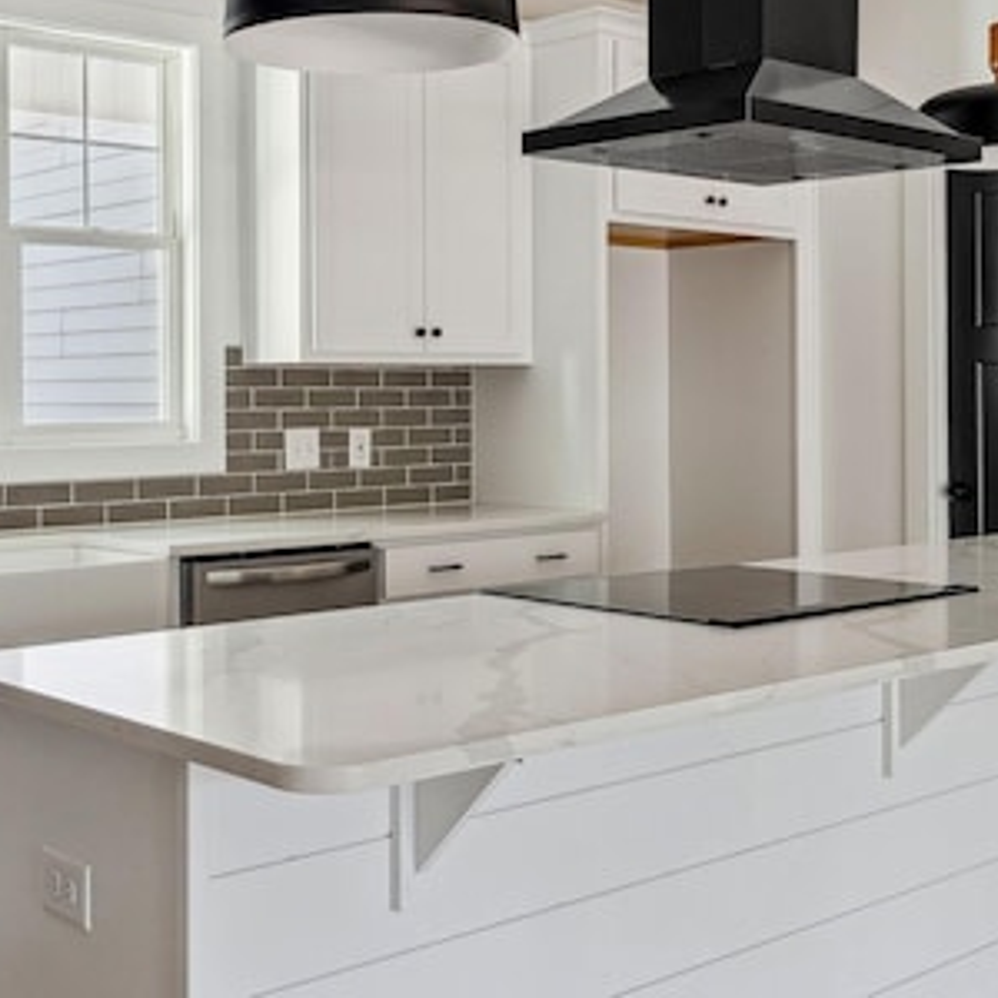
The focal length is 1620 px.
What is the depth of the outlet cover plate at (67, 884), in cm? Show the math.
Edge pixels: (44, 848), (90, 932)
Actual size ≈ 12.6 cm
Size in the image = √((90 - 44)² + (932 - 848)²) = 96 px
Depth = focal length × actual size / size in the image = 1620 × 12.6 / 96 = 212.6 cm
